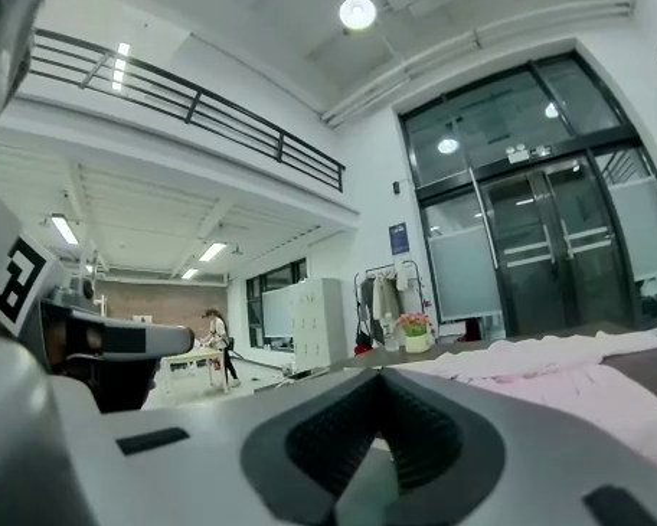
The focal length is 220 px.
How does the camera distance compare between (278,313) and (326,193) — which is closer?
(326,193)

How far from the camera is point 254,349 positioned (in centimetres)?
619.7

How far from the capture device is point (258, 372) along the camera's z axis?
489.2 centimetres

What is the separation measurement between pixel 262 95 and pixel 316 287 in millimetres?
3222

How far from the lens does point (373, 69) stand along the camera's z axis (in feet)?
11.541

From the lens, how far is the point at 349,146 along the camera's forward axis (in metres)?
3.996

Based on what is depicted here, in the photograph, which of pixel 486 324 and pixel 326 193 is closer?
pixel 486 324

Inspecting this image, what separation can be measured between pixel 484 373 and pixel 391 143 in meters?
3.747

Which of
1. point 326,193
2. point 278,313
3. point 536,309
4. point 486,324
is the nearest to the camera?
point 536,309

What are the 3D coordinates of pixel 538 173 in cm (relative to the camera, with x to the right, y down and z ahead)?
(262.4, -120.0, 185.6)

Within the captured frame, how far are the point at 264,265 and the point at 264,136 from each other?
141.06 inches

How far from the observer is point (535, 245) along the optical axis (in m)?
1.891

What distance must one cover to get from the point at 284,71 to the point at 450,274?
4.403 metres

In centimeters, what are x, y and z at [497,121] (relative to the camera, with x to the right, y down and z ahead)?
(244.6, -221.2, 229.8)

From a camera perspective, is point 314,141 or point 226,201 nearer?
point 226,201

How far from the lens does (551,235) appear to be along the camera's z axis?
1.747m

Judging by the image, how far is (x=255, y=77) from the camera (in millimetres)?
2956

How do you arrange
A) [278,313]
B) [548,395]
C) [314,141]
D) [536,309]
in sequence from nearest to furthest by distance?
[548,395] < [536,309] < [314,141] < [278,313]

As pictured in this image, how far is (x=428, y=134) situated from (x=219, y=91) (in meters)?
3.305

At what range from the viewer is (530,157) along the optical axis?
1864 mm

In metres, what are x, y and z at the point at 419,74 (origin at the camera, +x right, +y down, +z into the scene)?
(1.430, -3.382, 2.881)

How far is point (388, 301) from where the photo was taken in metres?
2.555

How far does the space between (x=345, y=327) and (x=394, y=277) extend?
1.450 m
